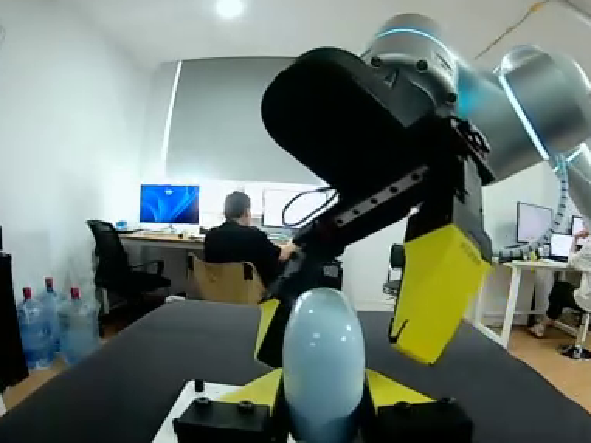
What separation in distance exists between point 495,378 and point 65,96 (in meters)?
2.78

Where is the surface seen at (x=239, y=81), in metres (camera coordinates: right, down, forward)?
(-0.567, -1.392, 3.001)

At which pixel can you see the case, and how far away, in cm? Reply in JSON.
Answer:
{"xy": [323, 366], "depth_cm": 8.4}

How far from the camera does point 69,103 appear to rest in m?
1.92

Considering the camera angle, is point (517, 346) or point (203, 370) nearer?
point (203, 370)

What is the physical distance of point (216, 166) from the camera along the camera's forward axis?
300.9cm

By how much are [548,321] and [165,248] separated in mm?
3471

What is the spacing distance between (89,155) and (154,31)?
119.9 centimetres

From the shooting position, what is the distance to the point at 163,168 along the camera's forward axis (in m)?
3.06

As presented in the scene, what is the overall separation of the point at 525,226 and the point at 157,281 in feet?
9.35

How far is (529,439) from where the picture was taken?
214 millimetres

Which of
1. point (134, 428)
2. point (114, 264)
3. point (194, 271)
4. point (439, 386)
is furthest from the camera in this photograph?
point (114, 264)

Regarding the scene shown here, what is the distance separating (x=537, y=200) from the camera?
98.45 inches

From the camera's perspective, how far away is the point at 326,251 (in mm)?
206

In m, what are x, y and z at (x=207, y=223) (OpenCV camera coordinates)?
(-0.830, 0.013, 2.996)

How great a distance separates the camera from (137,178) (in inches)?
120.17

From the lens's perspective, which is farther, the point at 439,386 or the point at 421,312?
the point at 439,386

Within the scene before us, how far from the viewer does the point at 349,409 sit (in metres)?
0.09
